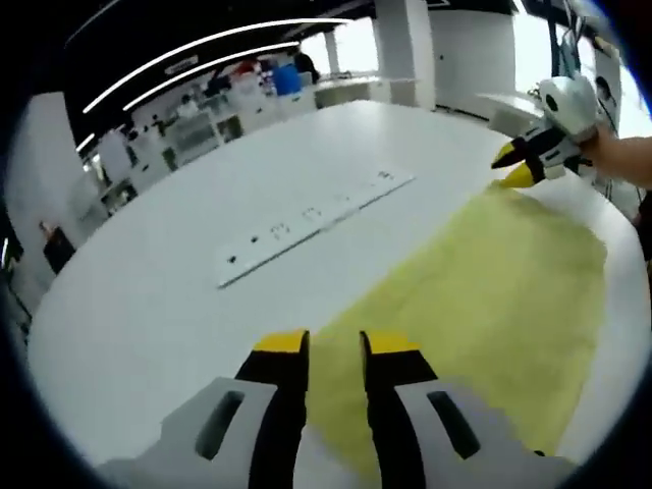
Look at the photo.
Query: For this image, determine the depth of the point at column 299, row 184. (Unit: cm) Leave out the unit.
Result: 31.8
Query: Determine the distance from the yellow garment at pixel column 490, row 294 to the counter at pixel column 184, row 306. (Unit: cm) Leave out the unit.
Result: 29.4
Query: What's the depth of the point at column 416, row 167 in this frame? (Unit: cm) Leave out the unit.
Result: 31.4
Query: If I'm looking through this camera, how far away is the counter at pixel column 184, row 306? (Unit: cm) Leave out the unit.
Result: 18.2
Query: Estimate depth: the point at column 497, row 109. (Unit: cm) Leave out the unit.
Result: 120.3
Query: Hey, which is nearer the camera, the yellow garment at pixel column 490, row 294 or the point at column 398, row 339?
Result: point at column 398, row 339
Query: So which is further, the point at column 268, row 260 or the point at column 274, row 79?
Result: point at column 274, row 79
